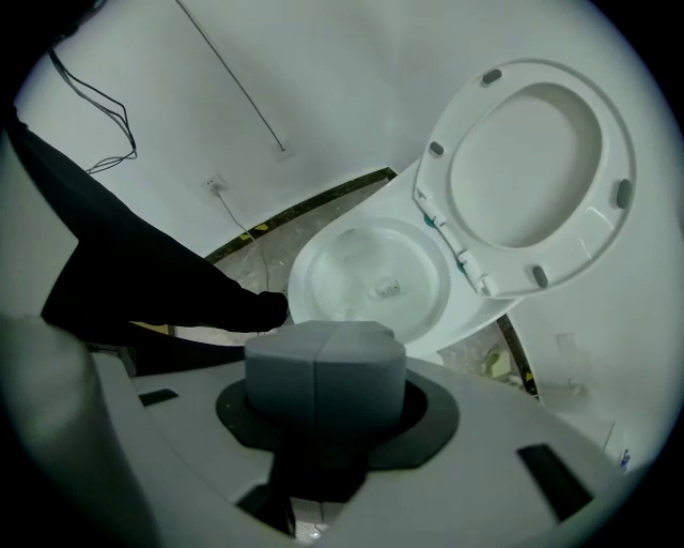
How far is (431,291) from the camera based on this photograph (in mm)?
405

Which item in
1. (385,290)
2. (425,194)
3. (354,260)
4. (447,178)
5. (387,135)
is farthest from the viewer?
(387,135)

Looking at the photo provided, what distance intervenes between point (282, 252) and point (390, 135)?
0.900 m

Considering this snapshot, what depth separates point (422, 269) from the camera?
44.0 cm

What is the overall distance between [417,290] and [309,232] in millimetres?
666

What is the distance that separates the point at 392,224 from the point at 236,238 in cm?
84.4

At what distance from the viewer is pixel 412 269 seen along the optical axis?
48.1 centimetres

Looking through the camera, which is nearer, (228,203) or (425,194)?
(425,194)

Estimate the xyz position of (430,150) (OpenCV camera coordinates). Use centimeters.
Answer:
(20.0, -27.7, 28.9)

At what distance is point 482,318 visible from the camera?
0.904 feet

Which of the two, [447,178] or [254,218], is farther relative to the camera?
[254,218]

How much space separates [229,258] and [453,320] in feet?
3.681

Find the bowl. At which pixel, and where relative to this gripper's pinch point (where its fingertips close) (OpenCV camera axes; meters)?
(369, 282), offset (0.101, -0.018, 0.446)

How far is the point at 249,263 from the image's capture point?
2.815 feet

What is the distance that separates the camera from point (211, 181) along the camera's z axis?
51.8 cm

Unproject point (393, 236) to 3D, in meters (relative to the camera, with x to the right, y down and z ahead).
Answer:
(0.154, -0.107, 0.462)

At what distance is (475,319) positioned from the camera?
28.8cm

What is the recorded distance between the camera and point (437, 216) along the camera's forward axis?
34.8 centimetres
